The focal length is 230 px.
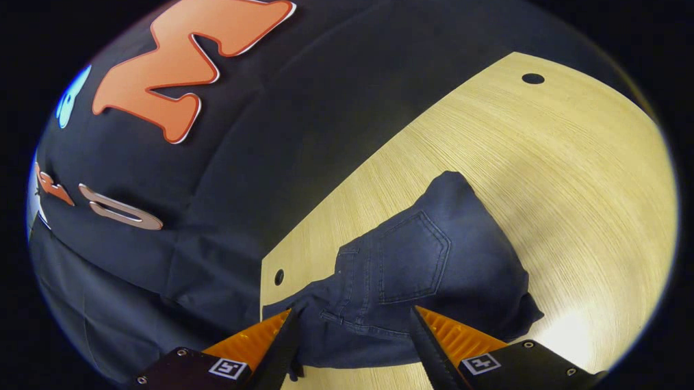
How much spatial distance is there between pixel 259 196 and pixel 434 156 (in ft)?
1.326

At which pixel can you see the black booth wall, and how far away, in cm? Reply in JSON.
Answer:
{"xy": [237, 174], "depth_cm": 44.1}

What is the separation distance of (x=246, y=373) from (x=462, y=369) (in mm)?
87

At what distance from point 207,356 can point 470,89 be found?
1.968 feet

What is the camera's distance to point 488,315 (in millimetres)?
142

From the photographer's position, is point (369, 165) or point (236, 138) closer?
point (236, 138)

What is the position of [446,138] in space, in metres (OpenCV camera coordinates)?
(0.189, -0.128, 0.379)

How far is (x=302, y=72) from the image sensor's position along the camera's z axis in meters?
0.332

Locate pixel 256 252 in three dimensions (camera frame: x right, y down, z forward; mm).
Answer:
(-311, 214, 679)

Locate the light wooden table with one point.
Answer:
(558, 174)

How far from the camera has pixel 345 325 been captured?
0.271 m

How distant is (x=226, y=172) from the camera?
0.426m

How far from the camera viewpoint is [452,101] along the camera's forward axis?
41.7cm

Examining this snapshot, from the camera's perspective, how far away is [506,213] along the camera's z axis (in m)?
0.229

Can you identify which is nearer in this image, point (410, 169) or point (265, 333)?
point (265, 333)

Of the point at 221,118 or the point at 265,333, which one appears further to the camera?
the point at 221,118

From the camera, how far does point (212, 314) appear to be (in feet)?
2.176

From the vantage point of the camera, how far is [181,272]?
1.957 ft

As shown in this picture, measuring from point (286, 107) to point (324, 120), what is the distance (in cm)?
8.2
